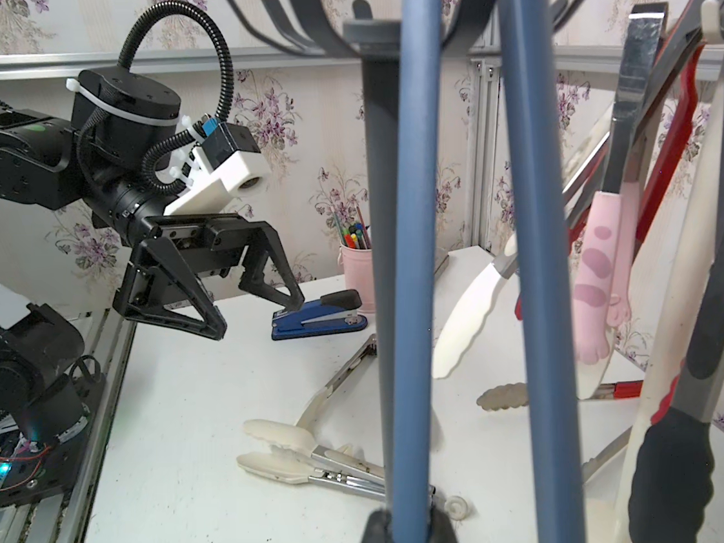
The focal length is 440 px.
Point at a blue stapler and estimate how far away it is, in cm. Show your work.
Position in the image: (328, 315)
Edge pixels: (272, 320), (355, 310)
Span in pixels = √((355 - 272)² + (320 - 310)²) = 84 px
Actual span ≈ 13.5 cm
Depth = focal length · actual span / span in pixels = 440 · 13.5 / 84 = 70.7 cm
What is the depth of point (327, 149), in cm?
85.2
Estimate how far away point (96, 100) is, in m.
0.34
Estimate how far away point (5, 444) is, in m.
0.52
